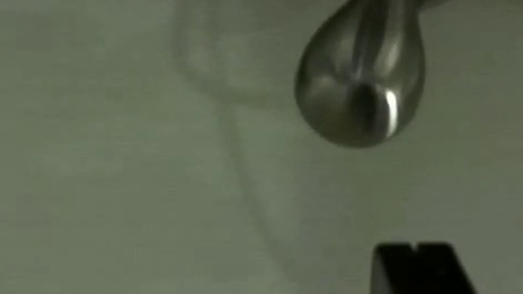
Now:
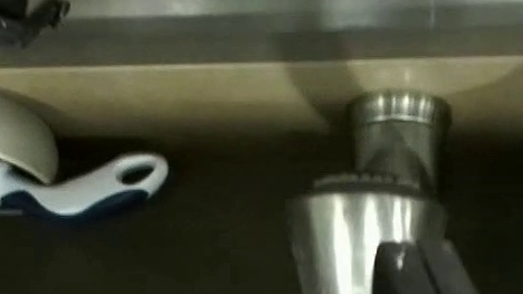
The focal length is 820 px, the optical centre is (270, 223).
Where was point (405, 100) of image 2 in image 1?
out of view
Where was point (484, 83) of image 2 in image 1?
out of view
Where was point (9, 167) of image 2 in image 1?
out of view
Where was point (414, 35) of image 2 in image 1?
out of view
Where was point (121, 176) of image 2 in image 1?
out of view
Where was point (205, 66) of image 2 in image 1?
out of view
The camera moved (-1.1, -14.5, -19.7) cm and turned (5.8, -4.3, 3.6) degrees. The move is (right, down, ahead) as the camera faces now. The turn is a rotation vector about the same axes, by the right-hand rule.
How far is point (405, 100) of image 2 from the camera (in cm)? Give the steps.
Same point in image 1: out of view, so can't triangulate
Depth by eye ≈ 45.6 cm
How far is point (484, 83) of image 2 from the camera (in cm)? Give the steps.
Same point in image 1: out of view, so can't triangulate
Depth by eye ≈ 43.8 cm
